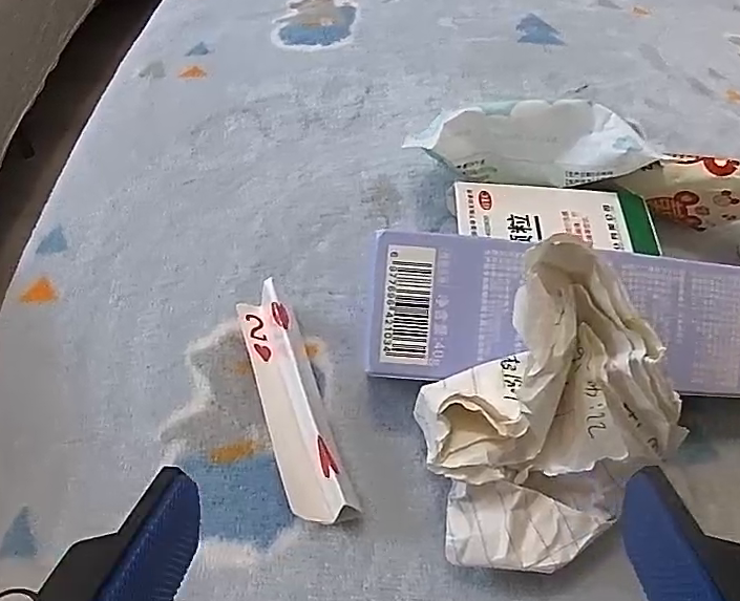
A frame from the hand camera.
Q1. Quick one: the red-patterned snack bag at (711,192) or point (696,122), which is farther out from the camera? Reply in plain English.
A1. Given point (696,122) and the red-patterned snack bag at (711,192), the farther one from the lens is point (696,122).

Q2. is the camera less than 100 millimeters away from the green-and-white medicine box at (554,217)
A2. No.

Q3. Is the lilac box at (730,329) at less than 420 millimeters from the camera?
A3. Yes.

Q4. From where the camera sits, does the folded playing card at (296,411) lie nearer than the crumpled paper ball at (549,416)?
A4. No.

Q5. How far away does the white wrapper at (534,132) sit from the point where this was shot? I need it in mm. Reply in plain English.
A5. The scene depth at the white wrapper at (534,132) is 238 millimeters.

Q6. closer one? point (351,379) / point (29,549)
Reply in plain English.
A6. Between point (351,379) and point (29,549), the one closer to the camera is point (29,549).

